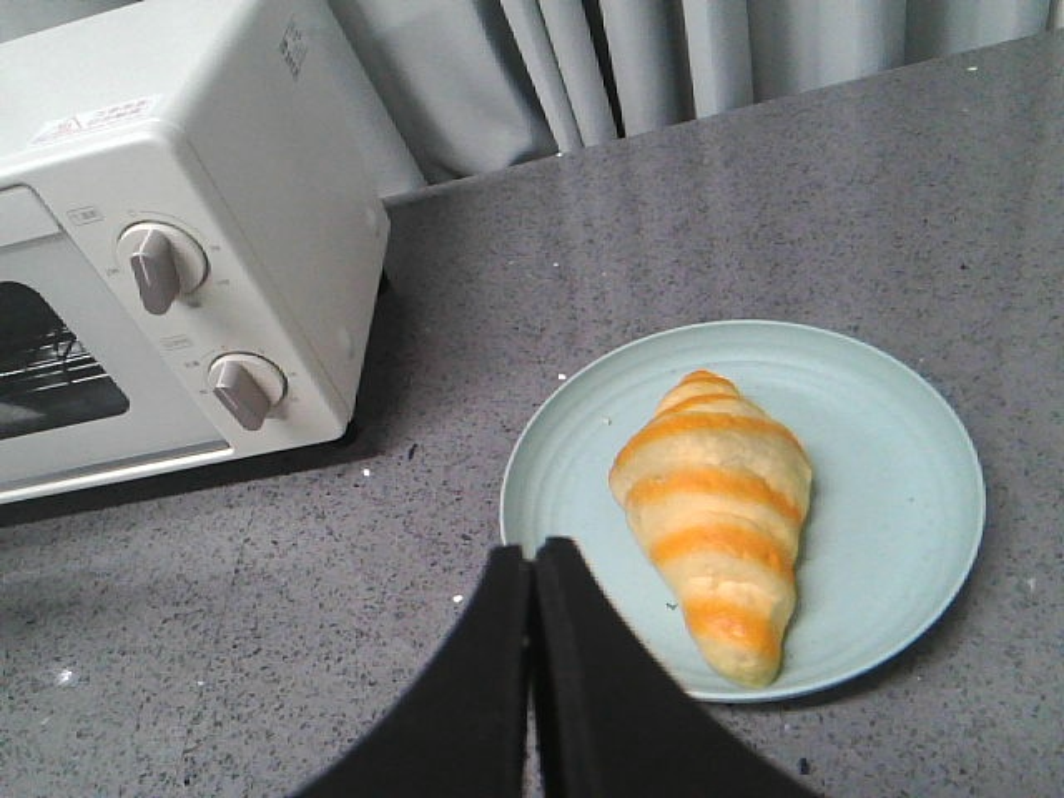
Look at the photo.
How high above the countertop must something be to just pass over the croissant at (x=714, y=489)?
5.2 centimeters

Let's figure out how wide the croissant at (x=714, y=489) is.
7.4 centimeters

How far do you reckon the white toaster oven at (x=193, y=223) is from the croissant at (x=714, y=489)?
23.9 centimeters

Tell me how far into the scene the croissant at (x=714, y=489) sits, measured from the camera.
32.3 centimeters

